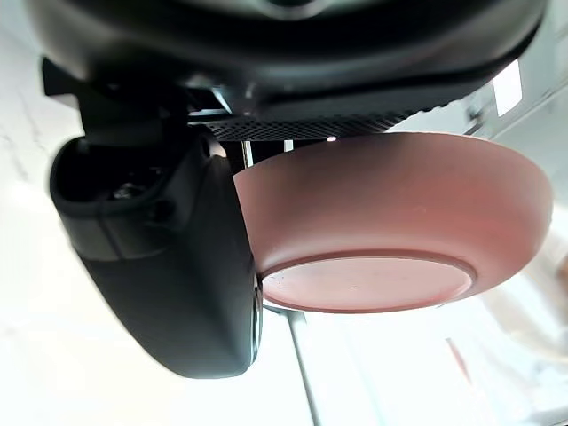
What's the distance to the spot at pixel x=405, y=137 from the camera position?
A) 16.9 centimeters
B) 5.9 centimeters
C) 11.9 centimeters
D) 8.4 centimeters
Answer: D
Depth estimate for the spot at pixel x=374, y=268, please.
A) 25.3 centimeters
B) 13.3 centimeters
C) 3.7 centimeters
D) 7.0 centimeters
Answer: B
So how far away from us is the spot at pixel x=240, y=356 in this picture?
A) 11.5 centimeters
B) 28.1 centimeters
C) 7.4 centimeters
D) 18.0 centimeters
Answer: C
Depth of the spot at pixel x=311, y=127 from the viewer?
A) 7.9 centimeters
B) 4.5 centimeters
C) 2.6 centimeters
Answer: A
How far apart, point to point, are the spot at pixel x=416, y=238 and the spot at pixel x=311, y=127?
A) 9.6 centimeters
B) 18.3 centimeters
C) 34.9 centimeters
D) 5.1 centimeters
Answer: D
